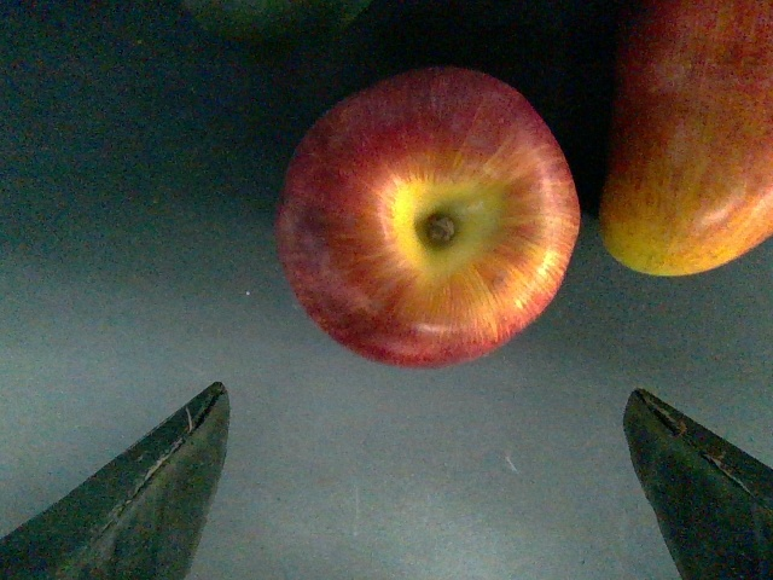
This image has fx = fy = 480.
The red apple at <428, 224> lies at roughly 114 mm from the camera.
Width-wise, the red apple at <428, 224> comes in at 74 mm.
